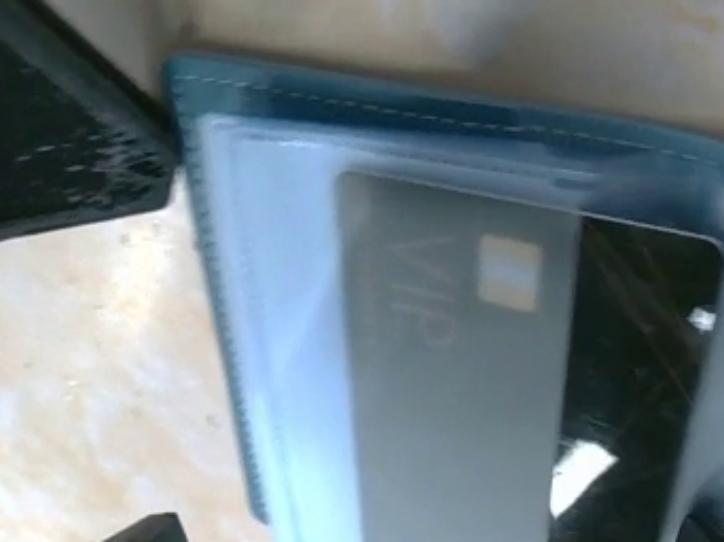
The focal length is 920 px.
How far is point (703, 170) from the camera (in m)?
0.117
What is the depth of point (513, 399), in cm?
14.4
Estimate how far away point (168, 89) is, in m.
0.144
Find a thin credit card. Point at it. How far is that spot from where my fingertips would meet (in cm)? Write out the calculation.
Where the fingertips would meet: pixel (431, 531), depth ≈ 14.9 cm
Thin credit card: pixel (526, 312), depth ≈ 13.3 cm
Forward = object depth − fingertip depth = 13.3 − 14.9 = -1.6 cm
Right of the fingertips ≈ 1.4 cm
Down from the fingertips ≈ -3.4 cm
Straight-line distance = √(forward² + right² + down²) = √((-1.6)² + 1.4² + (-3.4)²) = 4.0 cm
